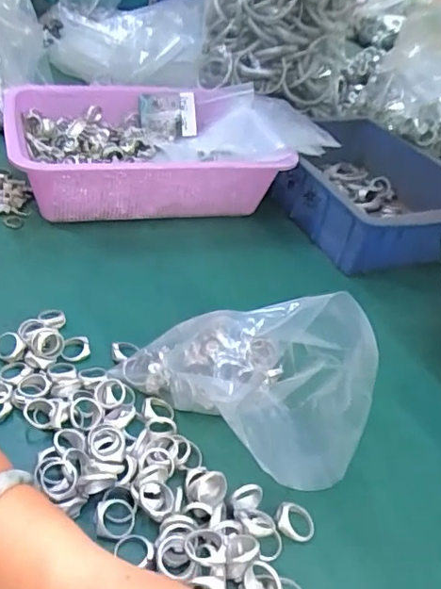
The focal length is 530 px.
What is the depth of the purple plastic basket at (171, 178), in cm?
61.1
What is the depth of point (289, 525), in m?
0.320
